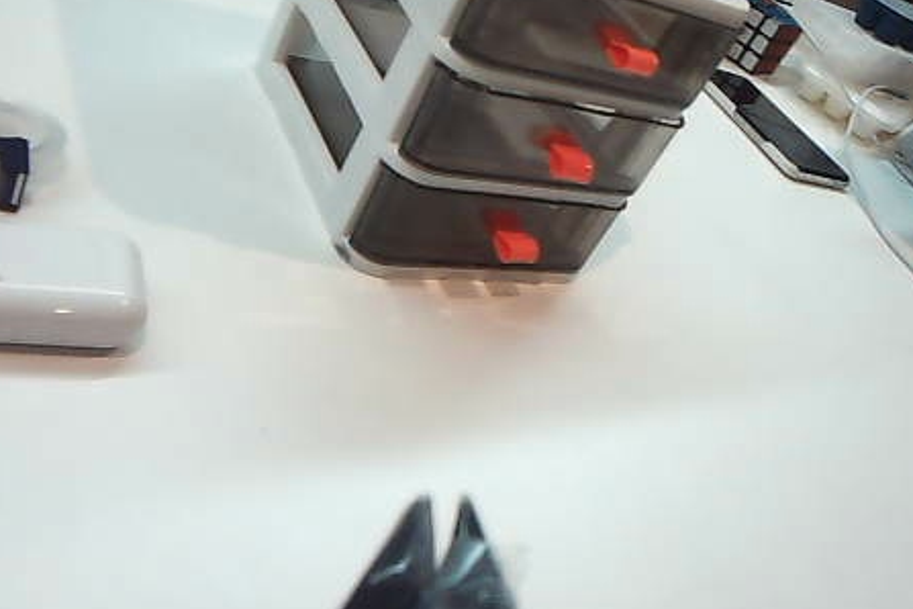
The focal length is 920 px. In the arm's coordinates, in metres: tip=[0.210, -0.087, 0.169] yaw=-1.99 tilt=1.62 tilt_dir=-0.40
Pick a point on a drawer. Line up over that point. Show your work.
Drawer: at (499, 54)
Going straight down, the gripper lands: below the image
Error right in the image ≈ 0.011 m
Error up in the image ≈ 0.259 m
Image right, in the arm's axes = (cos(yaw), sin(yaw)) = (cos(-1.99), sin(-1.99)) = (-0.407, -0.913)
Image up, in the arm's axes = (-sin(yaw), cos(yaw)) = (0.913, -0.407)
Move = error right × image right + error up × image up = 0.011 × (-0.407, -0.913) + 0.259 × (0.913, -0.407) = (0.232, -0.115) m
New position = tip + move = (0.210, -0.087) + (0.232, -0.115) = (0.442, -0.202) m
Length of the move = √(0.232² + (-0.115)²) = 0.259 m
Lined up already (within 0.02 m)? 0.259 ≥ 0.02, so no
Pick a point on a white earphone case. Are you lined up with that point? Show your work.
White earphone case: at (43, 287)
Going straight down, the gripper lands: below the image
Error right in the image ≈ -0.093 m
Error up in the image ≈ 0.168 m
Image right, in the arm's axes = (cos(yaw), sin(yaw)) = (cos(-1.99), sin(-1.99)) = (-0.407, -0.913)
Image up, in the arm's axes = (-sin(yaw), cos(yaw)) = (0.913, -0.407)
Move = error right × image right + error up × image up = -0.093 × (-0.407, -0.913) + 0.168 × (0.913, -0.407) = (0.191, 0.017) m
New position = tip + move = (0.210, -0.087) + (0.191, 0.017) = (0.401, -0.070) m
Length of the move = √(0.191² + 0.017²) = 0.192 m
Lined up (within 0.02 m)? 0.192 ≥ 0.02, so no
